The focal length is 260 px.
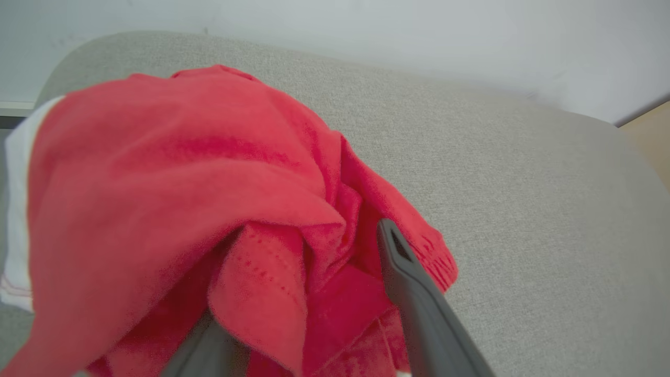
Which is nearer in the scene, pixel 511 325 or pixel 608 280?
pixel 511 325

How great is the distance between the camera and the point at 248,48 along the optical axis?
0.239 m

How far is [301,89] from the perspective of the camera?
23.3cm

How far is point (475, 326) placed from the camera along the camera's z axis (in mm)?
179

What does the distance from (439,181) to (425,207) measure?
3.6cm

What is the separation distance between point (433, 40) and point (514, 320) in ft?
1.322

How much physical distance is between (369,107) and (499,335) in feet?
0.722

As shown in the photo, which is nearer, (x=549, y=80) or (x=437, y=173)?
(x=437, y=173)

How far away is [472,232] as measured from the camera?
0.214 meters

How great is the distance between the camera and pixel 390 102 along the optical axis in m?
0.258

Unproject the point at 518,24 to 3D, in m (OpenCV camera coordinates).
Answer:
(0.285, -0.280, 0.366)

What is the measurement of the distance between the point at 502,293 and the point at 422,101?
0.203 metres

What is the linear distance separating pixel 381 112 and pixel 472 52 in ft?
0.972

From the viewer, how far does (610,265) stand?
0.244 metres

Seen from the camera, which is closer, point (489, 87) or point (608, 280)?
point (608, 280)

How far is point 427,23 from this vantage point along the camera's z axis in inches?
14.34

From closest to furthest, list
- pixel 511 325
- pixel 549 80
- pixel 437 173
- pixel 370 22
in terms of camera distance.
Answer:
pixel 511 325 → pixel 437 173 → pixel 370 22 → pixel 549 80

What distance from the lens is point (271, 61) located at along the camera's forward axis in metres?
0.238

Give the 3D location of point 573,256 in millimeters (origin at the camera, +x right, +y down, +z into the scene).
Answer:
(236, 46, 236)

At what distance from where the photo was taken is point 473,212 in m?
0.225

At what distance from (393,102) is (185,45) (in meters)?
0.201

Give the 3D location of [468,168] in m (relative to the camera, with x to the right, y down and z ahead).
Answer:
(0.134, -0.040, 0.247)

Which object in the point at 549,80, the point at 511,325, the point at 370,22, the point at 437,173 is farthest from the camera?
the point at 549,80
